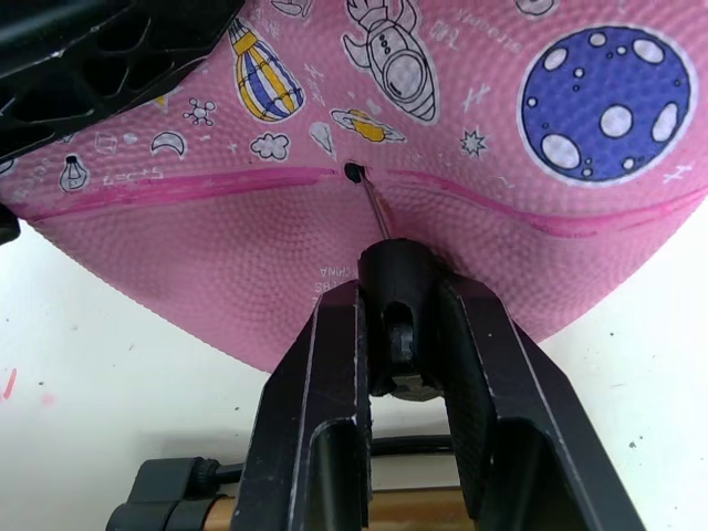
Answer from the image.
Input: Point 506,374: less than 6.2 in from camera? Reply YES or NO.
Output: YES
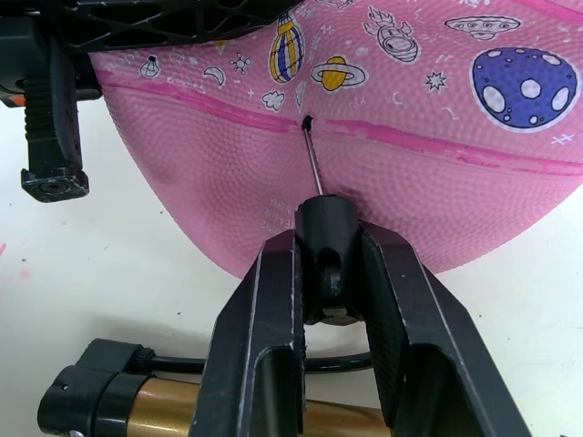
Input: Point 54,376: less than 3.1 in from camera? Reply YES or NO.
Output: NO
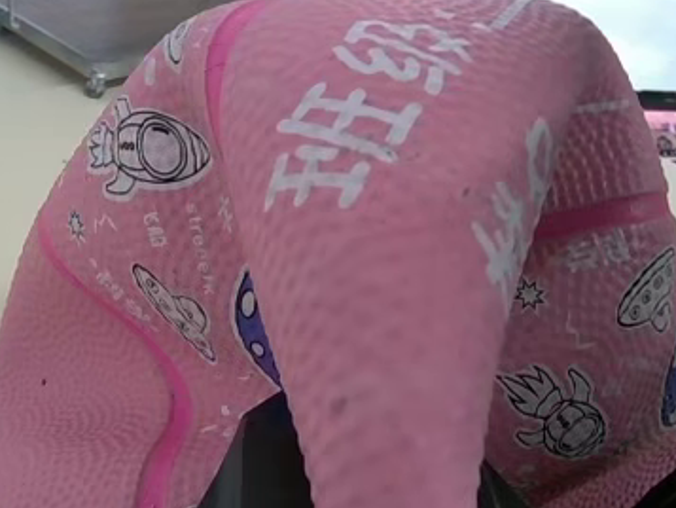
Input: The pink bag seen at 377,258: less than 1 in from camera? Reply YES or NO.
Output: NO
